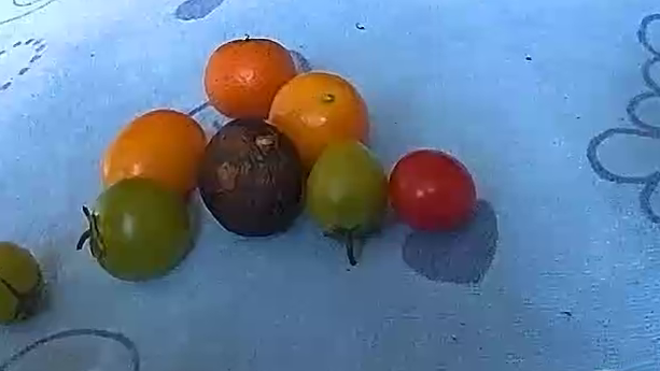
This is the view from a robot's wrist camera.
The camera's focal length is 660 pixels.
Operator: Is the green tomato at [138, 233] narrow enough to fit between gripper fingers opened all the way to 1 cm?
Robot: No
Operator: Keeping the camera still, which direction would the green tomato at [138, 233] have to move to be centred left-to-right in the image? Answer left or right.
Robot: Right
